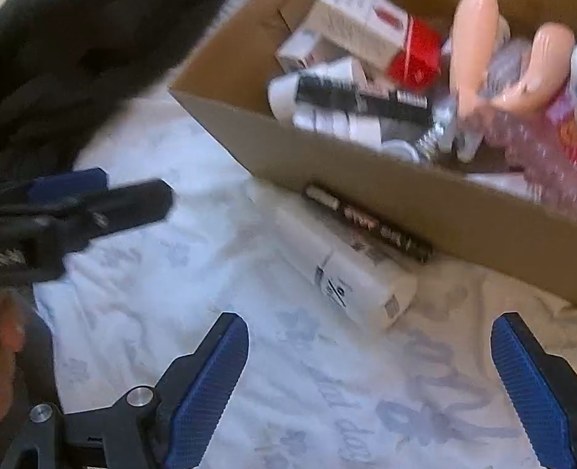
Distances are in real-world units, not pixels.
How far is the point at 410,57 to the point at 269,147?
Approximately 10.9 cm
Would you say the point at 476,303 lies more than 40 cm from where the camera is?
No
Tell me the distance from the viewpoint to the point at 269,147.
Approximately 20.5 cm
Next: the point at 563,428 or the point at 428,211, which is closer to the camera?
The point at 563,428
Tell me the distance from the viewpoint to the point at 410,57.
Approximately 21.6 cm
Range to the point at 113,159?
Approximately 42.6 cm
